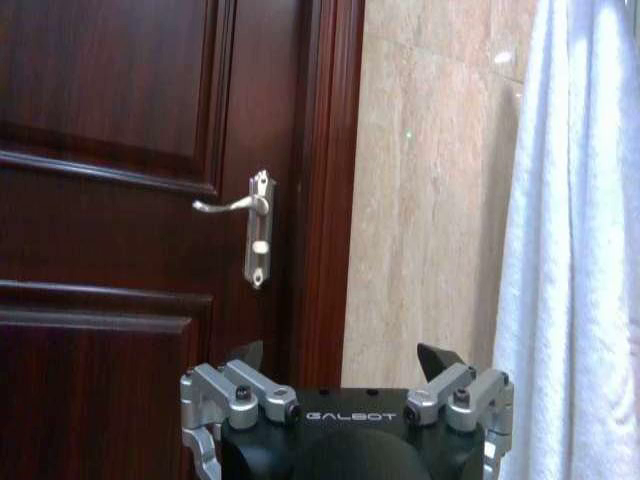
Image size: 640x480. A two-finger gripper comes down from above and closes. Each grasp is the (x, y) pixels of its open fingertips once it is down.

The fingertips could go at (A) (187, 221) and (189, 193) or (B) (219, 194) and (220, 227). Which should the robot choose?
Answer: B

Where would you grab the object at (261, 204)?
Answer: [[231, 194], [231, 221]]

